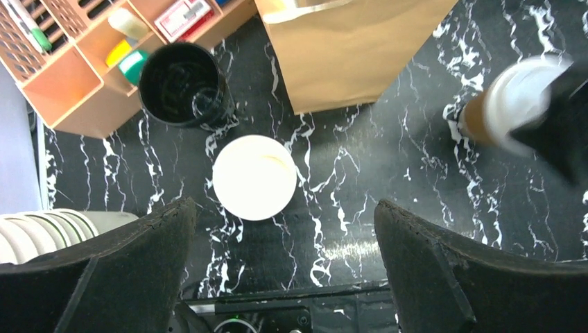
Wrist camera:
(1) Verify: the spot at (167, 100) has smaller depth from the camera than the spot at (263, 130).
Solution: yes
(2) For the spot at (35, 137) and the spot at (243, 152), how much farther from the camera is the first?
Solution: 9.2 cm
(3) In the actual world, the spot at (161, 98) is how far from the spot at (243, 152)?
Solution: 11.2 cm
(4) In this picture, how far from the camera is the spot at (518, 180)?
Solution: 37.8 cm
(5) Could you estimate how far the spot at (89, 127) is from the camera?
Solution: 38.6 cm
